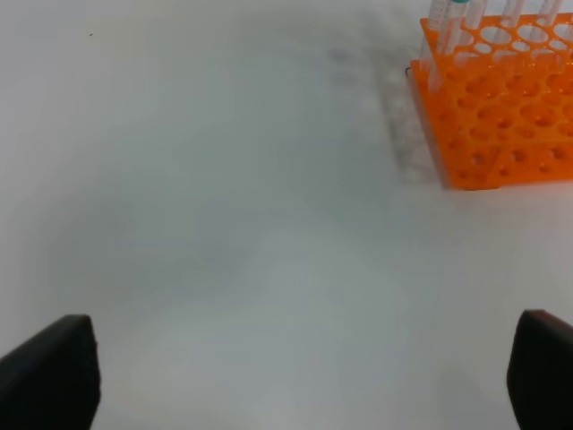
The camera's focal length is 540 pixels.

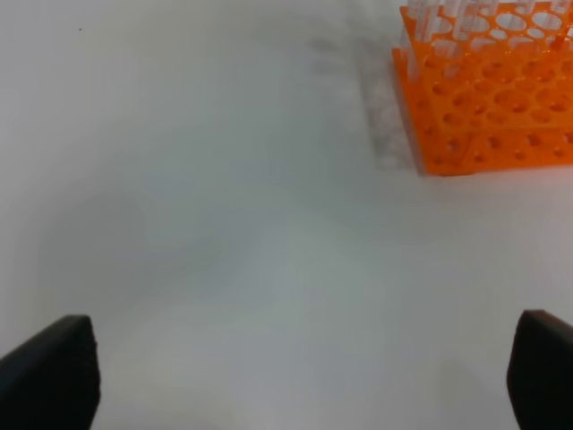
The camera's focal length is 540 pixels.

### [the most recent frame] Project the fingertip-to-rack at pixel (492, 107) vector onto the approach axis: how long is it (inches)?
Close to 11.0in.

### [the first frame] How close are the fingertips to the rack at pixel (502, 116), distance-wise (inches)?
Close to 12.4in.

